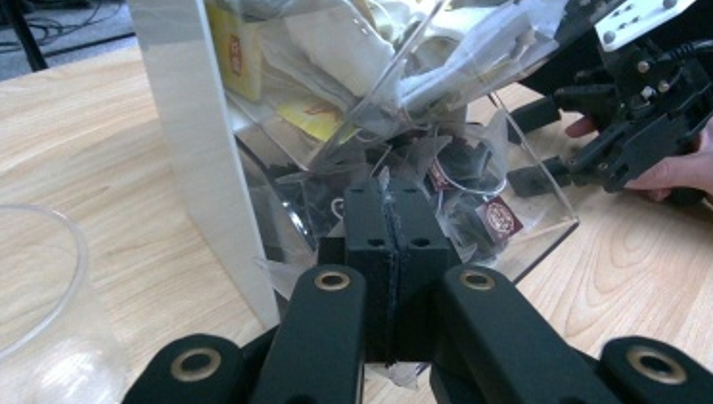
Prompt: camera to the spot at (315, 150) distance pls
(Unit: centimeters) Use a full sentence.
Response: Looking through the camera, the spot at (315, 150) is about 13.2 centimeters away.

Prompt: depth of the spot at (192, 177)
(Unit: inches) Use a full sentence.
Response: The spot at (192, 177) has a depth from the camera of 8.6 inches.

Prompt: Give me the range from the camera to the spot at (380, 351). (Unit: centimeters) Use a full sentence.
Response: The range from the camera to the spot at (380, 351) is 8.5 centimeters.

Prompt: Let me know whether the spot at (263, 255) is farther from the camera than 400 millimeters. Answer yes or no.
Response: no

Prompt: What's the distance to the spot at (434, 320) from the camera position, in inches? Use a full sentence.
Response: From where the picture was taken, the spot at (434, 320) is about 3.3 inches away.

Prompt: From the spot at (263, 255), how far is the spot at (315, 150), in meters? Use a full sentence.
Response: The vector from the spot at (263, 255) to the spot at (315, 150) has a length of 0.064 meters.

